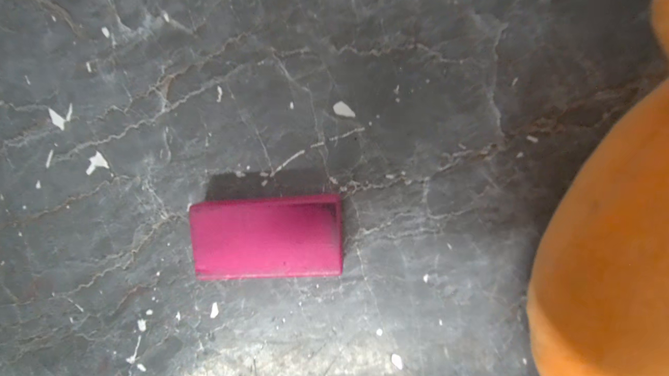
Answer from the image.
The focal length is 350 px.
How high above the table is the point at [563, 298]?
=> 36 millimeters.
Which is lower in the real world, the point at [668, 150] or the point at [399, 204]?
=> The point at [399, 204].
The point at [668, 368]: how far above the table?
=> 49 millimeters.
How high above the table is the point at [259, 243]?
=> 15 millimeters.
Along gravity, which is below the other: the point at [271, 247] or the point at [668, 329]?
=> The point at [271, 247].
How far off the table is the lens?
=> 146 millimeters.
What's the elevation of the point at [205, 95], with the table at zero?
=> 0 millimeters.
